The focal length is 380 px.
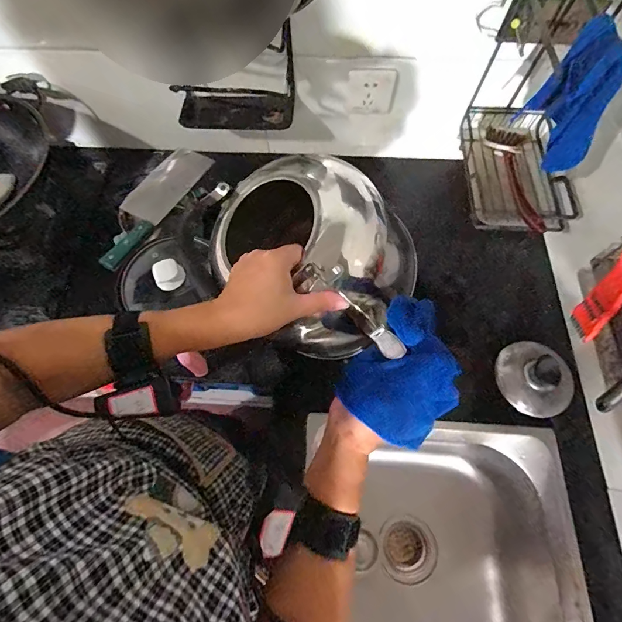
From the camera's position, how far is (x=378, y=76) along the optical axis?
2.147 feet

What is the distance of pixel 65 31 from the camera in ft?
2.018

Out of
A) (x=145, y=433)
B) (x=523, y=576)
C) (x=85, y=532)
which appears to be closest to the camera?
(x=85, y=532)

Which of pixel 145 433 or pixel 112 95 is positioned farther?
pixel 112 95

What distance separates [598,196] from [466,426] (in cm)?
44.9

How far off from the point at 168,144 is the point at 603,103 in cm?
78.7

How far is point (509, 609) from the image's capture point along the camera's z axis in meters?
0.633

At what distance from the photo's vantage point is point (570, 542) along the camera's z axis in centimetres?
56.3

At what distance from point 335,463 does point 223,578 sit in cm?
11.9

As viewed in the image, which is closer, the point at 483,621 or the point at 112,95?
the point at 483,621

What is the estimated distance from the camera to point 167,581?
0.255 meters

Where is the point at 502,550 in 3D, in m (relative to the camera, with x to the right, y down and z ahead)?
(0.330, 0.409, 0.679)

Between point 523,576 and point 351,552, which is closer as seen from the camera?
point 351,552

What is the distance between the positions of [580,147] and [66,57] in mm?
869

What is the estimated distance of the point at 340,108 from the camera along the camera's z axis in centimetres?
72.1

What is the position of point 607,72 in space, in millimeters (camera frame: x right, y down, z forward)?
(369, -299, 455)

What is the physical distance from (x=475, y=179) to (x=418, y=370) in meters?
0.523

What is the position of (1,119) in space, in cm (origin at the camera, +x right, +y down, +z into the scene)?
(-60.0, -37.5, 69.8)

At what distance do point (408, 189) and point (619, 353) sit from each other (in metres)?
0.485

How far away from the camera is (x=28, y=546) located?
0.716 ft

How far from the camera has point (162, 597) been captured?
243mm

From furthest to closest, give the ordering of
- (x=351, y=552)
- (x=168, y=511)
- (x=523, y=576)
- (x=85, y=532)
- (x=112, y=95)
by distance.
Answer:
(x=112, y=95) > (x=523, y=576) > (x=351, y=552) > (x=168, y=511) > (x=85, y=532)

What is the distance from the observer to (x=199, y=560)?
281 millimetres
